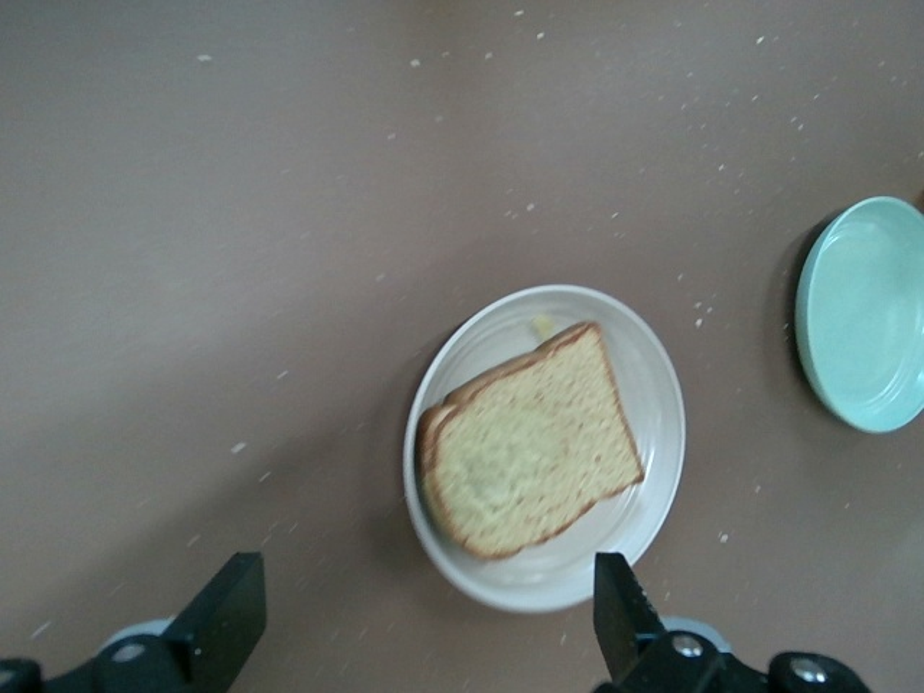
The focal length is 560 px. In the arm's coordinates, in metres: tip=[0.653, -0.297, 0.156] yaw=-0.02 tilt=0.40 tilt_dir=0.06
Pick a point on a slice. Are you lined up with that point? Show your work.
Slice: at (527, 459)
Going straight down, the gripper lands at: (337, 451)
Offset right in the picture ≈ 0.109 m
Offset up in the picture ≈ -0.012 m
Picture right, in the arm's axes = (cos(yaw), sin(yaw)) = (cos(-0.02), sin(-0.02)) = (1.000, -0.020)
Picture up, in the arm's axes = (-sin(yaw), cos(yaw)) = (0.020, 1.000)
Move = offset right * picture right + offset up * picture up = 0.109 * (1.000, -0.020) + (-0.012) * (0.020, 1.000) = (0.109, -0.014) m
Goal = tip + move = (0.653, -0.297) + (0.109, -0.014) = (0.762, -0.311) m
Distance to move = sqrt(0.109^2 + (-0.014)^2) = 0.110 m
Lined up (within 0.02 m)? 0.110 >= 0.02, so no
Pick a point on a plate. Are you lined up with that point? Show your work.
Plate: at (651, 391)
Going straight down, the gripper lands at: (337, 451)
Offset right in the picture ≈ 0.210 m
Offset up in the picture ≈ 0.021 m
Picture right, in the arm's axes = (cos(yaw), sin(yaw)) = (cos(-0.02), sin(-0.02)) = (1.000, -0.020)
Picture up, in the arm's axes = (-sin(yaw), cos(yaw)) = (0.020, 1.000)
Move = offset right * picture right + offset up * picture up = 0.210 * (1.000, -0.020) + 0.021 * (0.020, 1.000) = (0.210, 0.017) m
Goal = tip + move = (0.653, -0.297) + (0.210, 0.017) = (0.863, -0.280) m
Distance to move = sqrt(0.210^2 + 0.017^2) = 0.211 m
Lined up (within 0.02 m)? 0.211 >= 0.02, so no
